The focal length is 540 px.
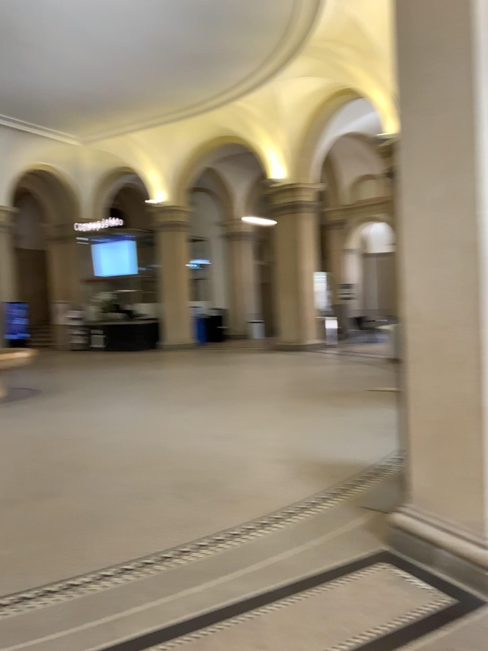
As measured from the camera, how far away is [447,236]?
2.85 meters

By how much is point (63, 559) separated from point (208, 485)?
1.41m

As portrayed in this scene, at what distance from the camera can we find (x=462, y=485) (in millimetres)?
2832

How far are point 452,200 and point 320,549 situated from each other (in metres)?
2.12

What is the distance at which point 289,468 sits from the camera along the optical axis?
477cm

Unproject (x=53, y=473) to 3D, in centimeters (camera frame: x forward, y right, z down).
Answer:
(489, -173, 135)

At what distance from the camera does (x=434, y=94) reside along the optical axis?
2.86 metres

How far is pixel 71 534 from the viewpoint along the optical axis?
363cm

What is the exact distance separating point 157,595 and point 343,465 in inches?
92.3

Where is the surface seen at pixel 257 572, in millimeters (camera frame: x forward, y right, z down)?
(3002, 65, 1374)

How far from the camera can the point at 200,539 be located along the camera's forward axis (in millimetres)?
3459

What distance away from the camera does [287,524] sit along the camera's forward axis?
11.9ft

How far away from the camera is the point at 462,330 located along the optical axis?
2.80 meters

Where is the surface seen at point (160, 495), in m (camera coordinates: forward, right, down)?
(4.26, -0.67, 1.35)

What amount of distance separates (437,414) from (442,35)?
6.53 feet

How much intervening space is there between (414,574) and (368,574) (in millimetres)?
240

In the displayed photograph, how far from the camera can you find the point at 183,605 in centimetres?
272
